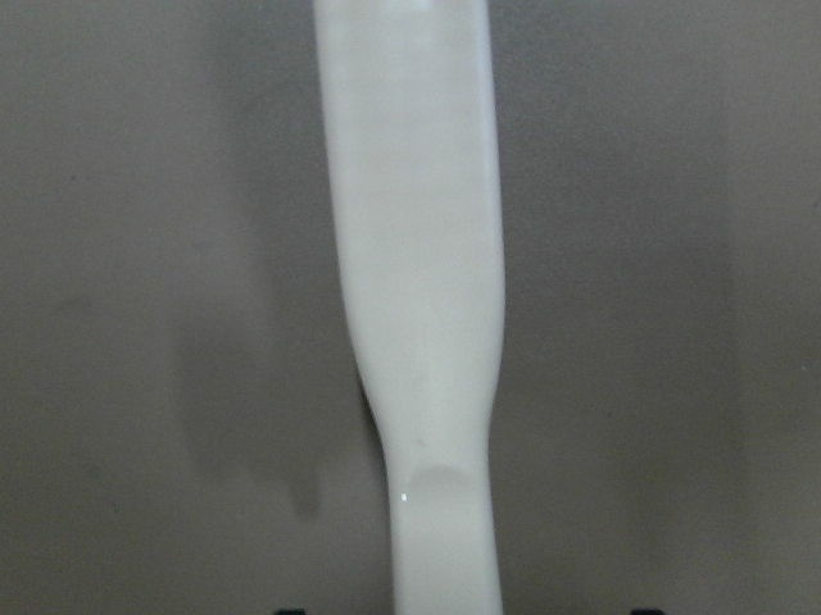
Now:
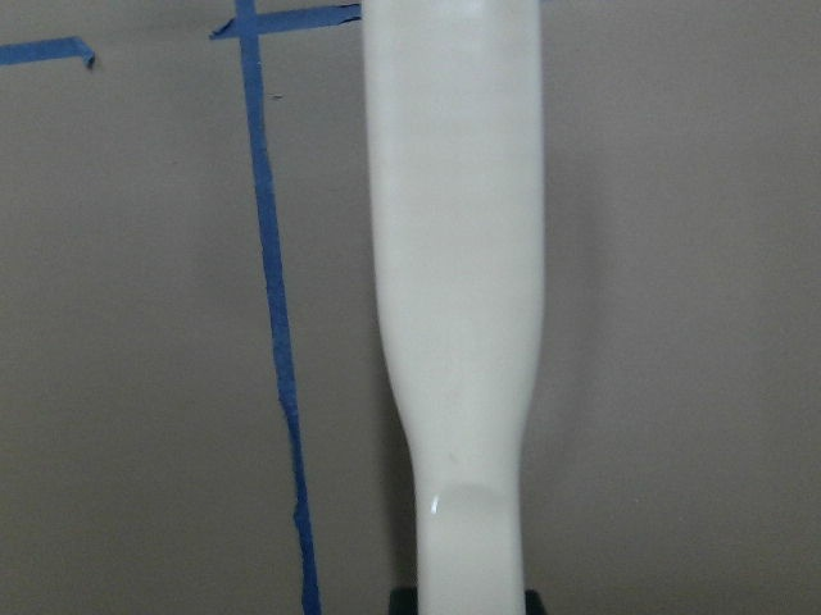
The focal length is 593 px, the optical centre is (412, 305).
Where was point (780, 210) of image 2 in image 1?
[655, 120]
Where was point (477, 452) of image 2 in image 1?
moved
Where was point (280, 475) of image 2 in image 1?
out of view
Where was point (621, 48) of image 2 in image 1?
out of view
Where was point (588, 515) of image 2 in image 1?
[332, 590]
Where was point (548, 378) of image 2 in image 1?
[277, 371]
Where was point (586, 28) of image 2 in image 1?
out of view
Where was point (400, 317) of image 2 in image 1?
moved
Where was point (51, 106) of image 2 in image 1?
out of view
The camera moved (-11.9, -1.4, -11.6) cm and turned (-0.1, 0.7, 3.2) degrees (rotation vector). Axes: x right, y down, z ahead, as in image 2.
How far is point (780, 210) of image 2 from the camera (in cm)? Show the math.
Same point in image 1: (655, 120)
Lens distortion: small
Corrected for the turn = (655, 120) rotated by (0.1, -0.7, -3.2) degrees = (636, 107)
Parallax in x = 636 − 780 = -144 px
Pixels from centre = 636 − 412 = 224 px
Depth = (focal length × move right − pixels from centre × move ahead) / parallax = (593 × (-11.9) − 224 × (-11.6)) / (-144) = (-7056.7 − (-2598.4)) / (-144) = -4458.3 / (-144) = 31.0 cm
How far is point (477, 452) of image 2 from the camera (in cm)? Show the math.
Same point in image 1: it moved, so can't triangulate
Depth by eye ≈ 13.9 cm
